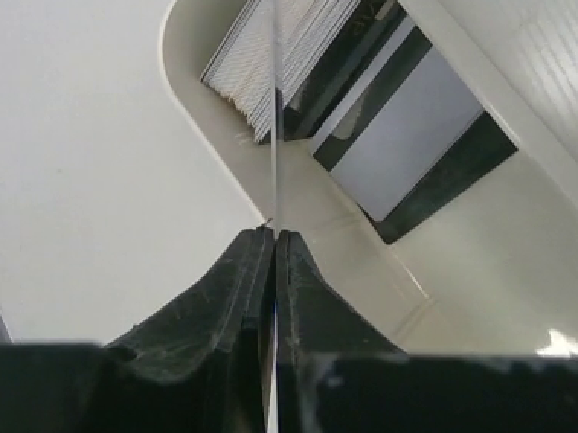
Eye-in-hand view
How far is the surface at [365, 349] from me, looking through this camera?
3.0 in, roughly.
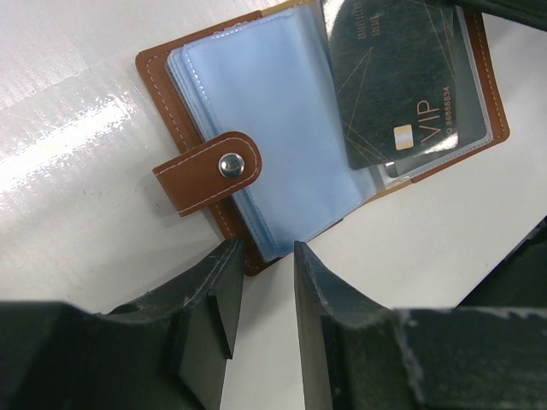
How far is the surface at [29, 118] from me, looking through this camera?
4.6 in, roughly.
